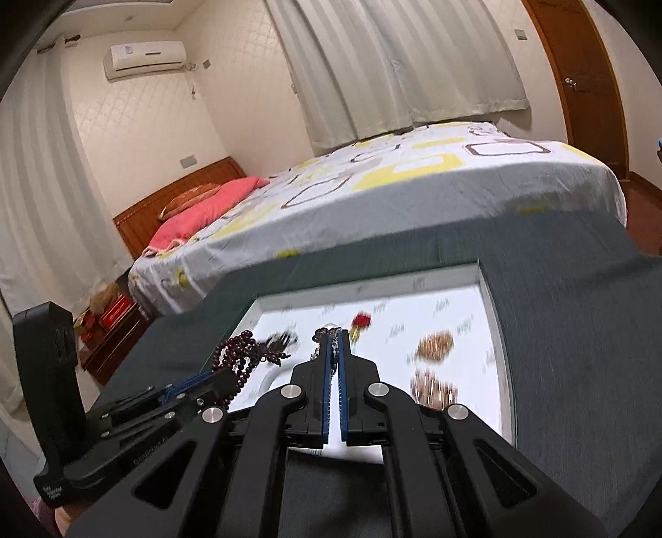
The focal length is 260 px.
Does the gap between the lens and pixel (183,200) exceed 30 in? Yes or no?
Yes

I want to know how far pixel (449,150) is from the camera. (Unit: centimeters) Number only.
59.1

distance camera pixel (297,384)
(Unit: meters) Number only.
0.086

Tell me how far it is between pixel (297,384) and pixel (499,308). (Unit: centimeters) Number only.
23.5

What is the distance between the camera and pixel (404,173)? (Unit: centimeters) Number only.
50.8

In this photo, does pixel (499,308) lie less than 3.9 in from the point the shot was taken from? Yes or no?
No

